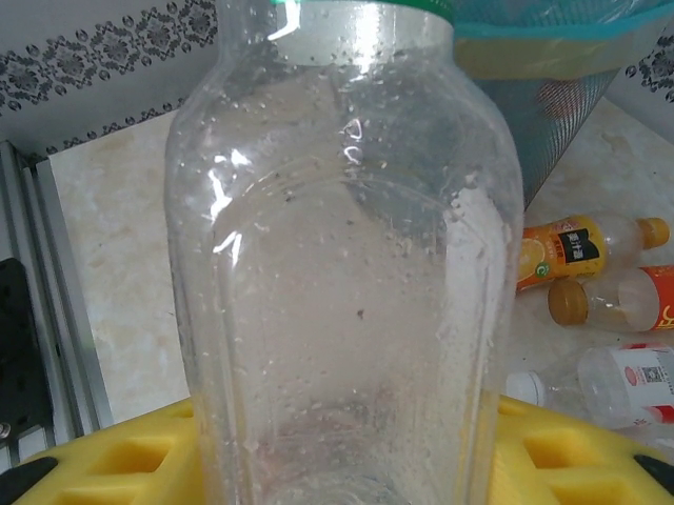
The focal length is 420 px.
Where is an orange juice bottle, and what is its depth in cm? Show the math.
Position in the image: (574, 246)
Edge pixels: (585, 214), (596, 273)
Size in pixels = sqrt((596 - 585)^2 + (273 - 214)^2) = 60 px
True size ≈ 5.6 cm
Distance = focal length * true size / size in pixels = 420 * 5.6 / 60 = 39.2 cm
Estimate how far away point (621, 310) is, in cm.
36.2
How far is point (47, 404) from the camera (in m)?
0.370
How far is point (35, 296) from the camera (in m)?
0.432
